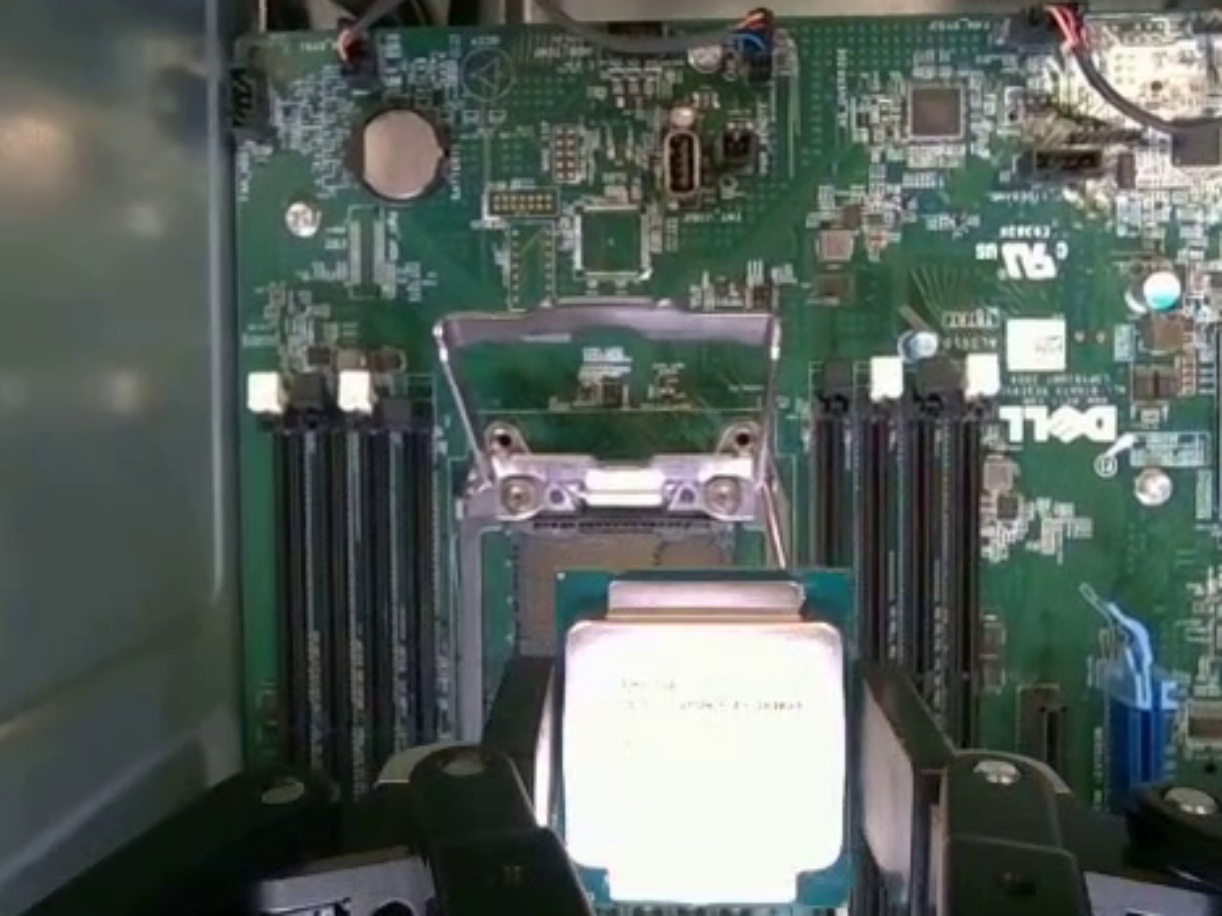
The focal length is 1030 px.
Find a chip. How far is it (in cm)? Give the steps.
Location: (702, 762)
Edge pixels: (690, 579), (690, 906)
Apparent span = 906 - 579 = 327 px
Real span ≈ 4.4 cm
Distance = focal length · real span / apparent span = 1030 · 4.4 / 327 = 13.9 cm
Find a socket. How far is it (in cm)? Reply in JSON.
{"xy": [624, 545], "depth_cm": 23.2}
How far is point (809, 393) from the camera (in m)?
0.23
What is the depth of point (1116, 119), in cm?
22.9
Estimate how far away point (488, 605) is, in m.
0.24
